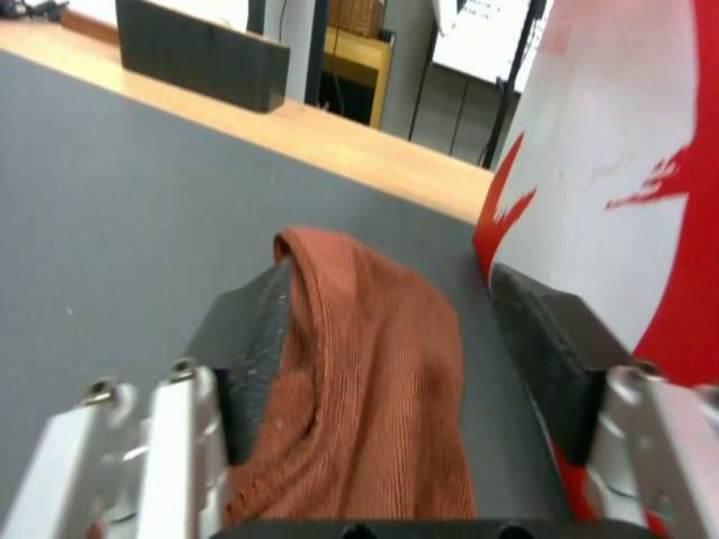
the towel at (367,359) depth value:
17.1 cm
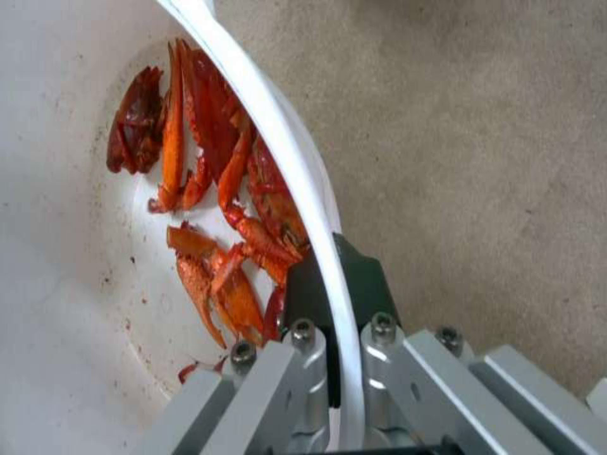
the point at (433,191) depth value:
68.2 cm
